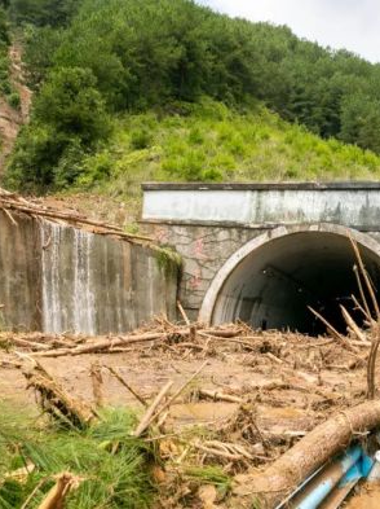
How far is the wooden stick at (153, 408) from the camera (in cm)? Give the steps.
Opposite edges: (169, 380), (136, 437)
True span ≈ 28.1 cm
Span in pixels = √((169 − 136)² + (437 − 380)²) = 66 px
Focal length ≈ 710 px
Depth = focal length × true span / span in pixels = 710 × 28.1 / 66 = 302.3 cm
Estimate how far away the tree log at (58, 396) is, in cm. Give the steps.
Opposite edges: (20, 368), (87, 426)
True span ≈ 39.3 cm
Span in pixels = √((87 − 20)² + (426 − 368)²) = 89 px
Depth = focal length × true span / span in pixels = 710 × 39.3 / 89 = 313.5 cm
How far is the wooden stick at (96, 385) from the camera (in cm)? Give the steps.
Opposite edges: (94, 363), (100, 407)
True span ≈ 24.5 cm
Span in pixels = √((100 − 94)² + (407 − 363)²) = 44 px
Depth = focal length × true span / span in pixels = 710 × 24.5 / 44 = 395.3 cm
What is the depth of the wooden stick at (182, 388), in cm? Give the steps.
Opposite edges: (207, 360), (162, 409)
True span ≈ 30.9 cm
Span in pixels = √((207 − 162)² + (409 − 360)²) = 67 px
Depth = focal length × true span / span in pixels = 710 × 30.9 / 67 = 327.4 cm
